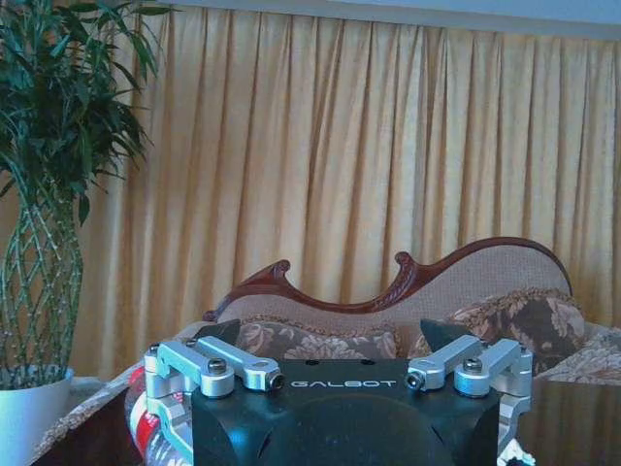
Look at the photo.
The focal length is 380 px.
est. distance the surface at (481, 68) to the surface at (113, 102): 210.4 centimeters
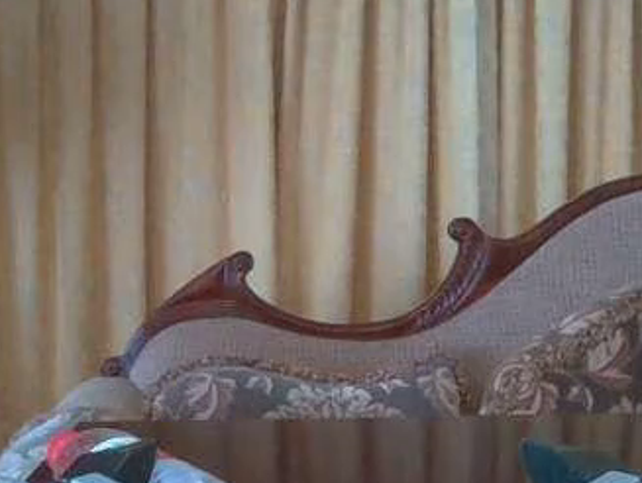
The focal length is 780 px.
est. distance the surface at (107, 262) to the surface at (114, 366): 63.1 centimeters
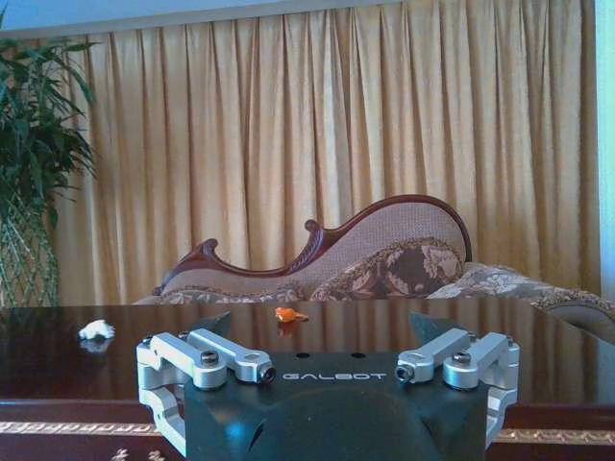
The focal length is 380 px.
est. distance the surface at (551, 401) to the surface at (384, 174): 222.6 centimeters
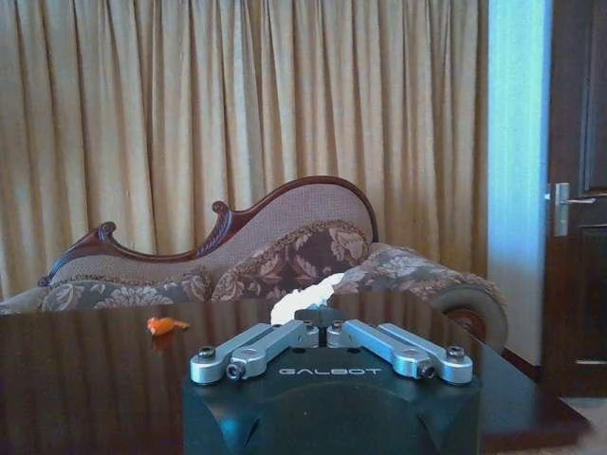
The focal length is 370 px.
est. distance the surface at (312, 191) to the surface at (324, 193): 6.5 centimeters
